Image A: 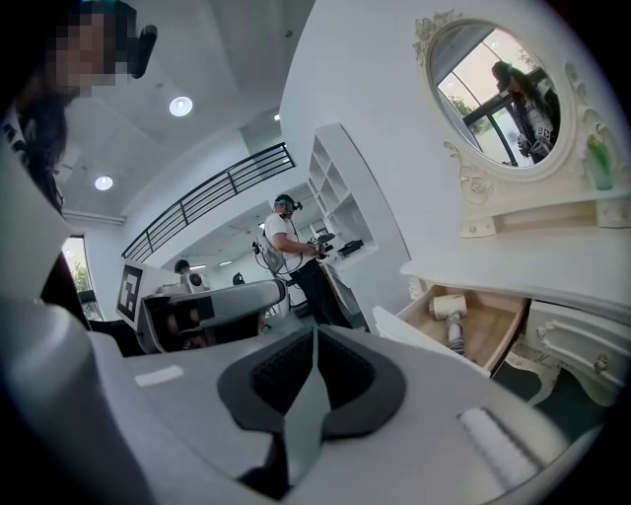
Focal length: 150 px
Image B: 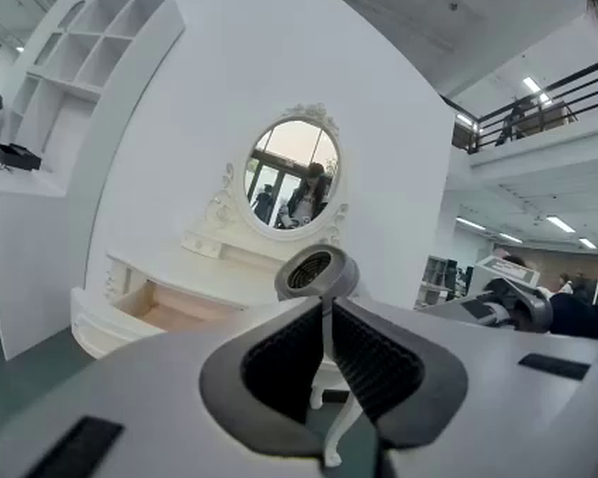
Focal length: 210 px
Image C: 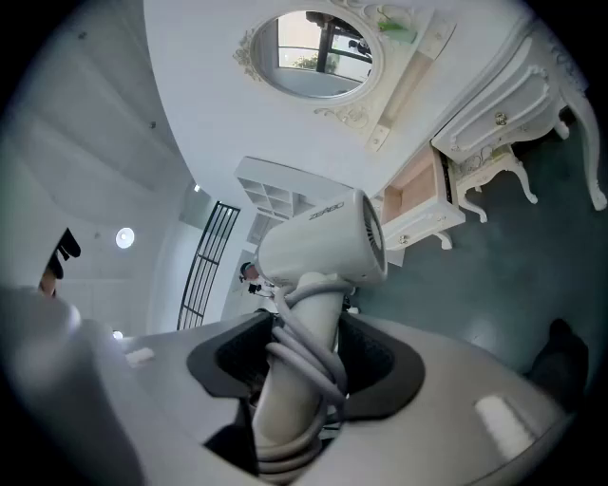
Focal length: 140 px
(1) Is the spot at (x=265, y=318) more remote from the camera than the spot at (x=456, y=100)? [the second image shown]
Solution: no
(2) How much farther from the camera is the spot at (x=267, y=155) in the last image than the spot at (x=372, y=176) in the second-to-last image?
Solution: 0.24 m
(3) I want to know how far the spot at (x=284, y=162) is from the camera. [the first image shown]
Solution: ~3.28 m
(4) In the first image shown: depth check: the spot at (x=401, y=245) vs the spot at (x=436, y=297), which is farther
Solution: the spot at (x=401, y=245)
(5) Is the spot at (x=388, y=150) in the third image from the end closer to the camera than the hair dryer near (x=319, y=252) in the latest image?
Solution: no
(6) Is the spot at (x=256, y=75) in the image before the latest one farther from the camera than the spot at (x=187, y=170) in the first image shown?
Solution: no
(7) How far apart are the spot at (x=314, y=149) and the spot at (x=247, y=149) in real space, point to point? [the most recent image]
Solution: ~0.69 m
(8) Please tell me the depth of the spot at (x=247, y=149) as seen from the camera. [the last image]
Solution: ~1.19 m
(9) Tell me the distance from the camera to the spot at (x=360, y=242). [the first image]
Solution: ~1.54 m
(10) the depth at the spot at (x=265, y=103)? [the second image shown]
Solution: ~0.92 m
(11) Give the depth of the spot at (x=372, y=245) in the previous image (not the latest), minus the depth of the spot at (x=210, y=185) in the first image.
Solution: -2.11 m
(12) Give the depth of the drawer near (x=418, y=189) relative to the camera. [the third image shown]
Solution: ~0.45 m
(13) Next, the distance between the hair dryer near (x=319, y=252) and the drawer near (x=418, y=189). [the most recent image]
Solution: ~0.58 m
